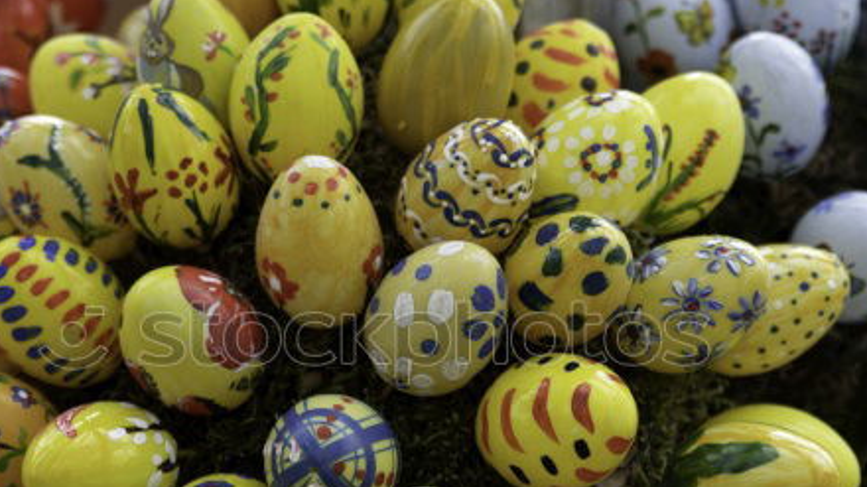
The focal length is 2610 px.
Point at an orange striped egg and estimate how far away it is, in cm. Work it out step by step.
Location: (556, 424)
Opposite edges: (475, 432), (637, 417)
Size in pixels = sqrt((637 - 475)^2 + (432 - 417)^2) = 163 px
Physical size: about 4.9 cm
Distance = focal length * physical size / size in pixels = 2610 * 4.9 / 163 = 78.5 cm
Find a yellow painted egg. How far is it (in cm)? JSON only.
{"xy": [755, 484], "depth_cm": 80.6}
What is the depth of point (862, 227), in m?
0.847
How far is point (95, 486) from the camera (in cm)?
80.4
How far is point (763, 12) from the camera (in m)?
0.888
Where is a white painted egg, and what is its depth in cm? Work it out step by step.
Location: (777, 103)
Opposite edges: (763, 32), (791, 174)
Size in pixels = sqrt((791 - 763)^2 + (174 - 32)^2) = 145 px
Physical size: about 4.8 cm
Distance = focal length * physical size / size in pixels = 2610 * 4.8 / 145 = 86.4 cm
